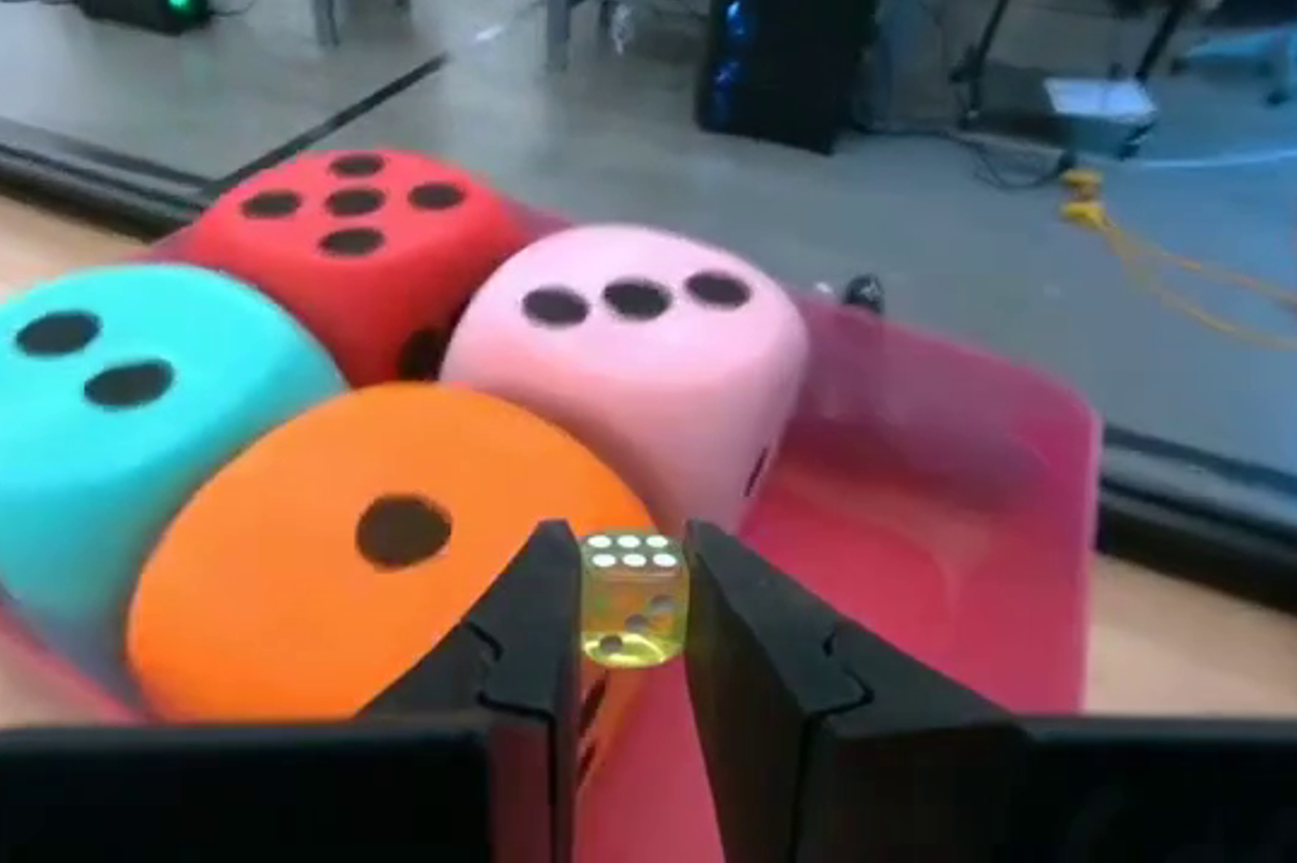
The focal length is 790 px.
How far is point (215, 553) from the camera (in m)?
0.130
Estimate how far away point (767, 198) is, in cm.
222.4
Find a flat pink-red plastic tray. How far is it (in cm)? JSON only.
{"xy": [953, 490], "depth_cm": 24.1}
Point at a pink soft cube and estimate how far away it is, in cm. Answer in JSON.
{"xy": [628, 333], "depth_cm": 17.5}
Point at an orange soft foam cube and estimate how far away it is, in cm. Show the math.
Position in the image: (338, 586)
Endpoints: (139, 680), (548, 424)
Size in the image = sqrt((548 - 139)^2 + (680 - 424)^2) = 483 px
Physical size: about 8.2 cm
Depth = focal length * physical size / size in the image = 790 * 8.2 / 483 = 13.4 cm
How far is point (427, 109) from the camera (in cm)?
258.6
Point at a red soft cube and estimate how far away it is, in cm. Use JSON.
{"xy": [345, 225], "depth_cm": 20.7}
